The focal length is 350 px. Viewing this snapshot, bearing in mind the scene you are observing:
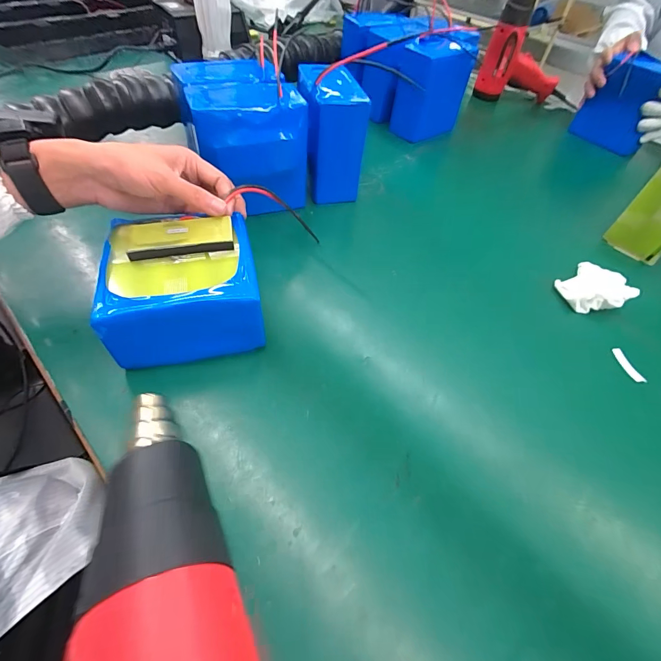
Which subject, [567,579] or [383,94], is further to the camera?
[383,94]

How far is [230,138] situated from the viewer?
41.8 cm

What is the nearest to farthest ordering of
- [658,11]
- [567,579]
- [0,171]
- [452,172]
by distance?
[0,171], [567,579], [452,172], [658,11]

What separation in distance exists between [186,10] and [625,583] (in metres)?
1.256

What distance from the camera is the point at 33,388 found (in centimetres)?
59.8

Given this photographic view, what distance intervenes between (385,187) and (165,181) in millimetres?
380

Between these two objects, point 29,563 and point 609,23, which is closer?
point 29,563

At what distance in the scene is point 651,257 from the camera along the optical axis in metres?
0.522

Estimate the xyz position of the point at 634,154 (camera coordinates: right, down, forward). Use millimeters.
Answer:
(660, -381, 752)

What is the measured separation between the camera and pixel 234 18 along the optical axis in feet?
2.618

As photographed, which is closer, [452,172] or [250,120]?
[250,120]

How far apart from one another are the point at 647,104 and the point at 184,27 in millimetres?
977

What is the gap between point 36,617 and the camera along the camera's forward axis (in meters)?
0.294

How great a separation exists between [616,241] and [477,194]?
8.79 inches

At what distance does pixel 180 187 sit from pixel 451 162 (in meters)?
0.521

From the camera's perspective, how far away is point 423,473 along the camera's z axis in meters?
0.439

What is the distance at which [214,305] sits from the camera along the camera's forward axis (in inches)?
12.20

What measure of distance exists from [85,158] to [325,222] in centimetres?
30.5

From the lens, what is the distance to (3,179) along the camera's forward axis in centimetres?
30.9

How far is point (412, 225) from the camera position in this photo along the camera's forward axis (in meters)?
0.541

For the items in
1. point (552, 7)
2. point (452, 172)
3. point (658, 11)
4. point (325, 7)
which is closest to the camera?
point (452, 172)

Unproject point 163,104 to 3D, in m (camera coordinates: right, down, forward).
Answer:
(-0.273, -0.369, 0.568)

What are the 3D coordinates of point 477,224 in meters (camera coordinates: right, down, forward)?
(0.234, -0.168, 0.549)
